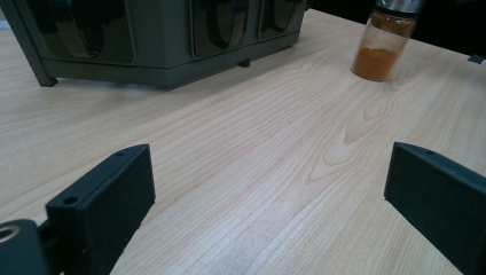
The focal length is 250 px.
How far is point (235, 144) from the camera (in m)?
0.223
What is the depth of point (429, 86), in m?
0.368
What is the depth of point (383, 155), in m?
0.232
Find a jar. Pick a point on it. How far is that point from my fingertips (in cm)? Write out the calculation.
Where the fingertips would meet: pixel (264, 154), depth ≈ 11.4 cm
Jar: pixel (386, 40), depth ≈ 31.9 cm
Forward = object depth - fingertip depth = 31.9 - 11.4 = 20.5 cm
Right of the fingertips ≈ 17.6 cm
Down from the fingertips ≈ -13.3 cm
Straight-line distance = sqrt(forward^2 + right^2 + down^2) = sqrt(20.5^2 + 17.6^2 + (-13.3)^2) = 30.1 cm
